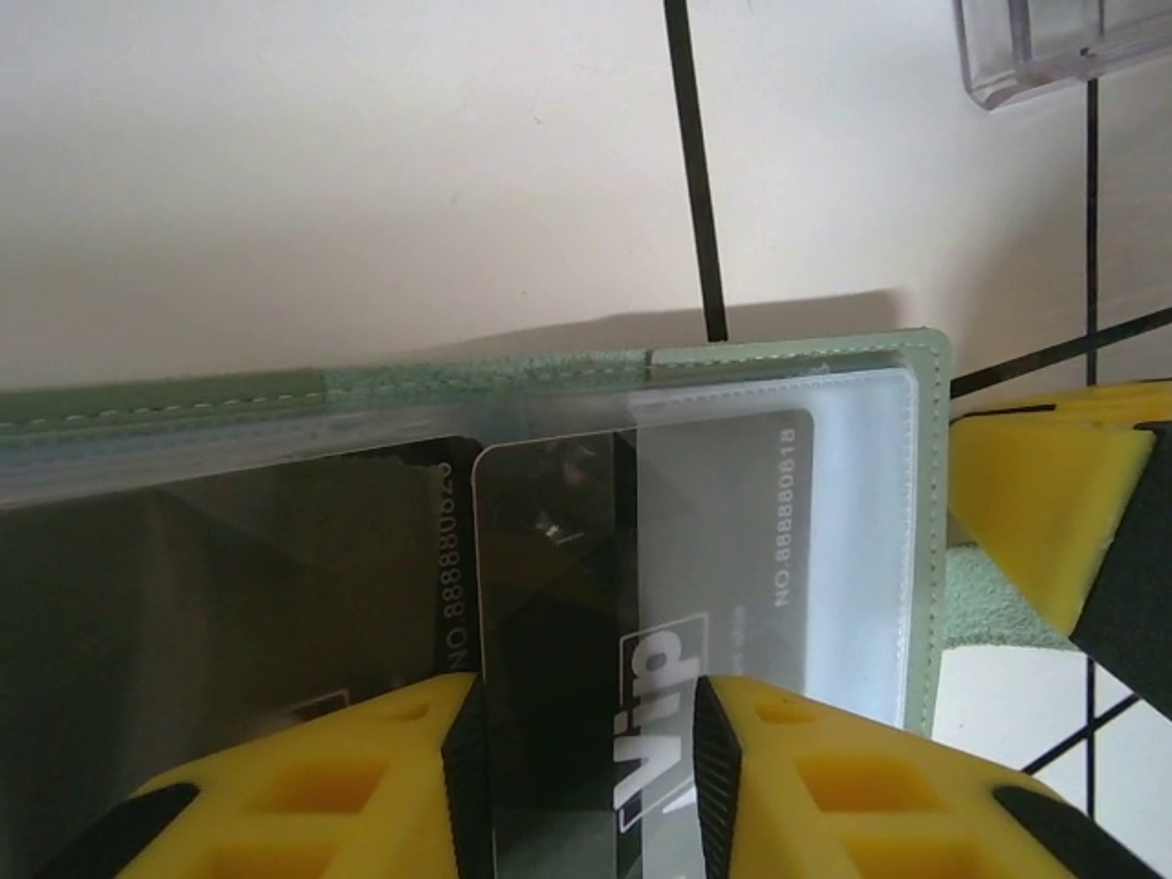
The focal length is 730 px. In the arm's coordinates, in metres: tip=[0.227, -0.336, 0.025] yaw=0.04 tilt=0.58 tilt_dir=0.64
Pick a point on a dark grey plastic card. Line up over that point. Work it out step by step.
Dark grey plastic card: at (568, 586)
Going straight down, the gripper lands at: (586, 700)
Gap right in the image ≈ -0.001 m
Gap up in the image ≈ 0.016 m
Image right, in the arm's axes = (cos(yaw), sin(yaw)) = (cos(0.04), sin(0.04)) = (0.999, 0.040)
Image up, in the arm's axes = (-sin(yaw), cos(yaw)) = (-0.040, 0.999)
Move = gap right × image right + gap up × image up = -0.001 × (0.999, 0.040) + 0.016 × (-0.040, 0.999) = (-0.002, 0.016) m
Target = tip + move = (0.227, -0.336) + (-0.002, 0.016) = (0.225, -0.320) m
Length of the move = √((-0.002)² + 0.016²) = 0.016 m
Lined up before the move (within 0.02 m)? 0.016 < 0.02, so yes
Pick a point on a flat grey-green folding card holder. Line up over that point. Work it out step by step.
Flat grey-green folding card holder: at (786, 367)
Going straight down, the gripper lands at: (586, 700)
Gap right in the image ≈ 0.038 m
Gap up in the image ≈ 0.043 m
Image right, in the arm's axes = (cos(yaw), sin(yaw)) = (cos(0.04), sin(0.04)) = (0.999, 0.040)
Image up, in the arm's axes = (-sin(yaw), cos(yaw)) = (-0.040, 0.999)
Move = gap right × image right + gap up × image up = 0.038 × (0.999, 0.040) + 0.043 × (-0.040, 0.999) = (0.036, 0.044) m
Target = tip + move = (0.227, -0.336) + (0.036, 0.044) = (0.263, -0.292) m
Length of the move = √(0.036² + 0.044²) = 0.057 m
Lined up before the move (within 0.02 m)? 0.057 ≥ 0.02, so no
